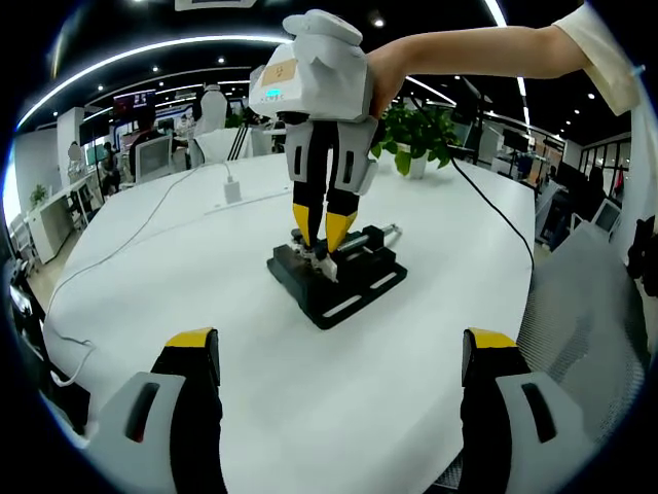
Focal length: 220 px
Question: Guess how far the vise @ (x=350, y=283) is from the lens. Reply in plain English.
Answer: The vise @ (x=350, y=283) has a depth from the camera of 252 millimeters.

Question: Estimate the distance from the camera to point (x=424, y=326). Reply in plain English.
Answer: The picture puts point (x=424, y=326) at a depth of 216 millimeters.

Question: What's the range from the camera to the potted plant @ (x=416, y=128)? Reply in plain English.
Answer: Along the camera's viewing axis, the potted plant @ (x=416, y=128) is 657 millimeters out.

